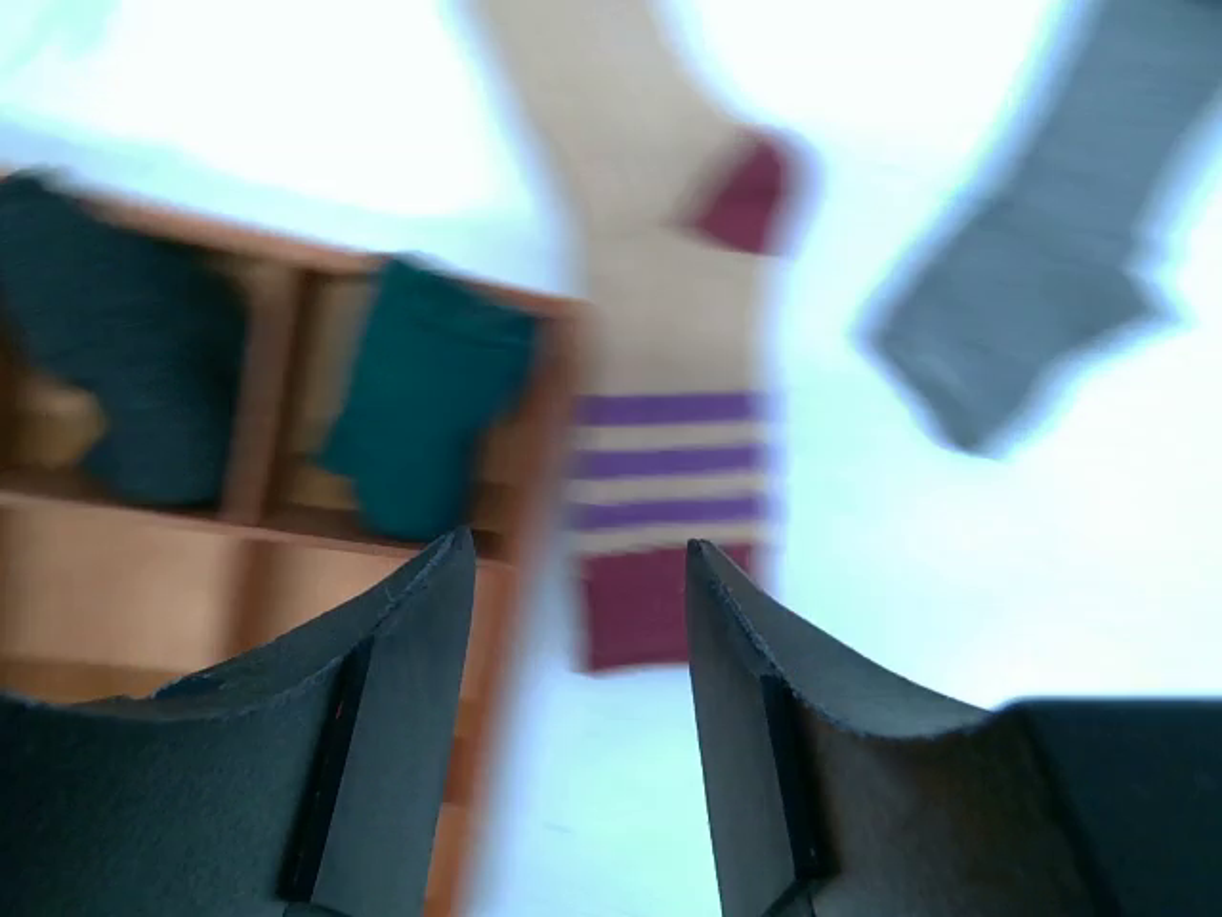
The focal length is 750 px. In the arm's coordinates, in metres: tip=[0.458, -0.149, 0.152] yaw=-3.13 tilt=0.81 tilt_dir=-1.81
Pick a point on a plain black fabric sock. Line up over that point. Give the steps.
Plain black fabric sock: pixel (1028, 287)
Going straight down, the gripper lands at: (503, 474)
Error right in the image ≈ 0.221 m
Error up in the image ≈ 0.076 m
Image right, in the arm's axes = (cos(yaw), sin(yaw)) = (cos(-3.13), sin(-3.13)) = (-1.000, -0.012)
Image up, in the arm's axes = (-sin(yaw), cos(yaw)) = (0.012, -1.000)
Move = error right × image right + error up × image up = 0.221 × (-1.000, -0.012) + 0.076 × (0.012, -1.000) = (-0.220, -0.079) m
Goal = tip + move = (0.458, -0.149) + (-0.220, -0.079) = (0.238, -0.228) m
Length of the move = √((-0.220)² + (-0.079)²) = 0.234 m
Lined up before the move (within 0.02 m)? 0.234 ≥ 0.02, so no
